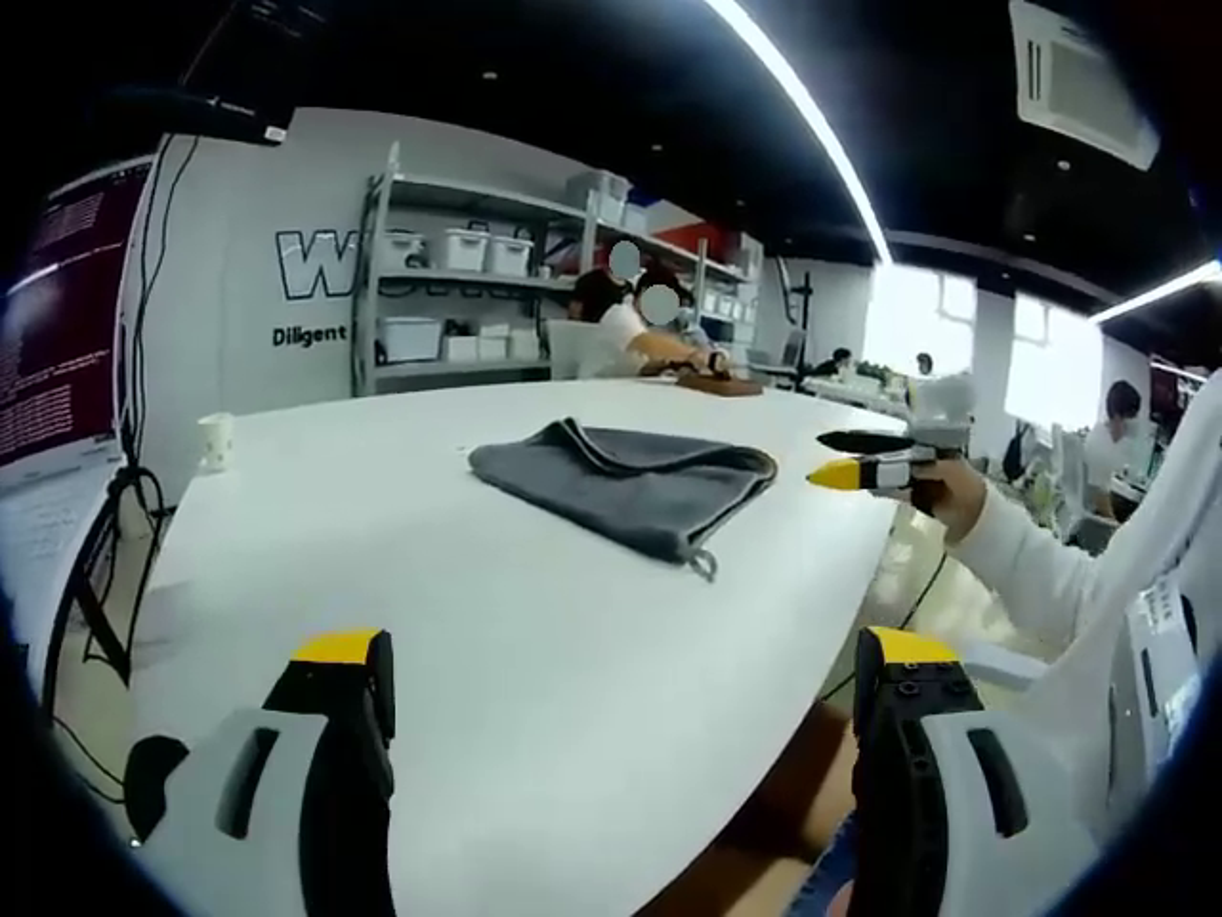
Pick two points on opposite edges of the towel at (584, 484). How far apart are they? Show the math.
Real size ~ 35.7 cm
Edges: (471, 465), (738, 510)
Apparent size = sqrt((738 - 471)**2 + (510 - 465)**2) = 271 px
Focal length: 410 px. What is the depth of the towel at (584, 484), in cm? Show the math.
Distance from the camera = focal length * real size / apparent size = 410 * 35.7 / 271 = 54.0 cm
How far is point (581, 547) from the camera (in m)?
0.391
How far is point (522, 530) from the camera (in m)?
0.409
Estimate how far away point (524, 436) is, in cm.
74.4
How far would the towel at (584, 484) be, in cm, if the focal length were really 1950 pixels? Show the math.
Distance from the camera = focal length * real size / apparent size = 1950 * 35.7 / 271 = 256.9 cm
